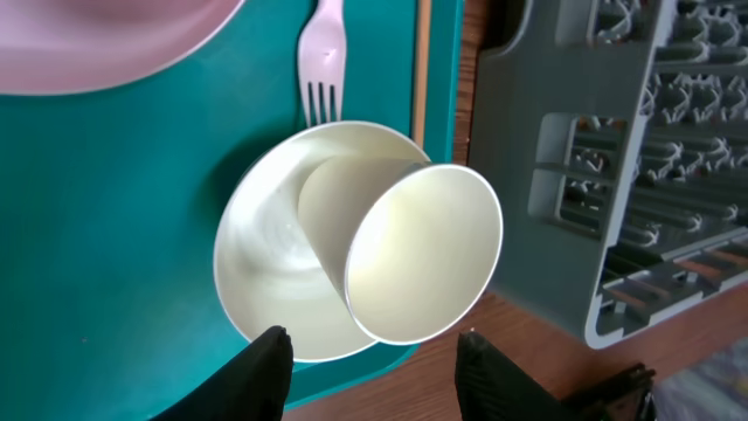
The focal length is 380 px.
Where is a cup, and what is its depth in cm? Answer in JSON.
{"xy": [401, 222], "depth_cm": 20.5}
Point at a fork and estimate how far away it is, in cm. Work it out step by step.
Pixel: (323, 48)
Opposite edges: (298, 63), (345, 63)
Span in the image = 345 - 298 = 47 px
True span ~ 2.4 cm
Distance from the camera = focal length * true span / span in the image = 380 * 2.4 / 47 = 19.4 cm
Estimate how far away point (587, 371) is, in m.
0.432
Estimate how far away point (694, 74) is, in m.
0.335
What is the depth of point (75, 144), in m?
0.158
